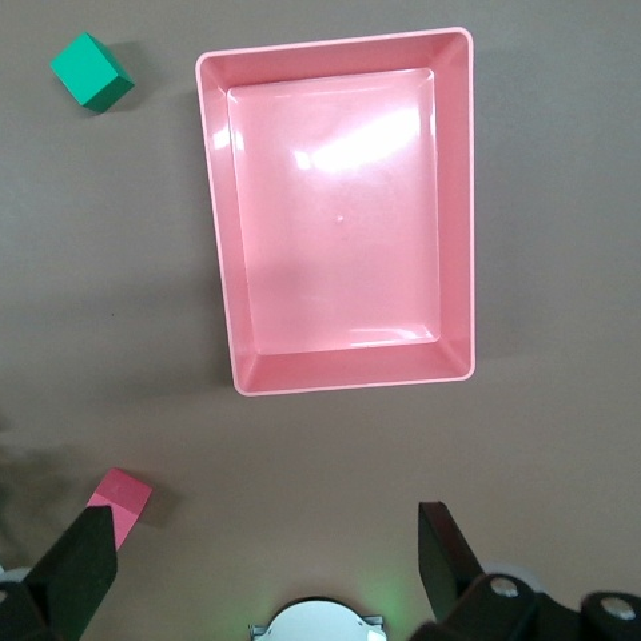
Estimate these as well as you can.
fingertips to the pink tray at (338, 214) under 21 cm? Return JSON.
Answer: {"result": false}
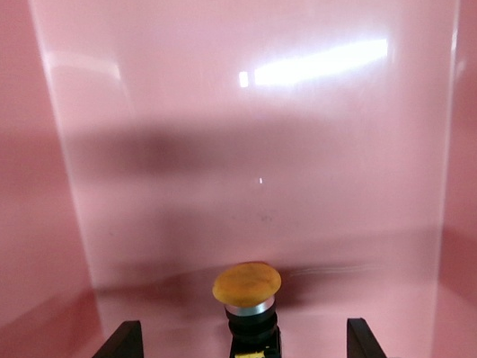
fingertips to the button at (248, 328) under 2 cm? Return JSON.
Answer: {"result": false}
